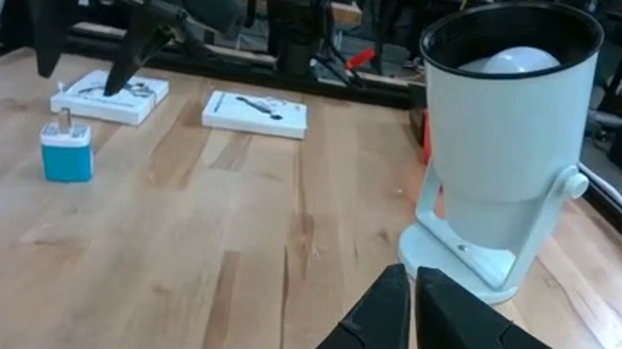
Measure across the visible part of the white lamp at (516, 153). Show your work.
True size ≈ 9.5 cm
Edge pixels: (432, 144), (577, 160)
Apparent size = sqrt((577 - 432)^2 + (160 - 144)^2) = 146 px
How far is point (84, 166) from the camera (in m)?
0.379
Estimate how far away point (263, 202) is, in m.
0.415
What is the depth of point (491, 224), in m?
0.341
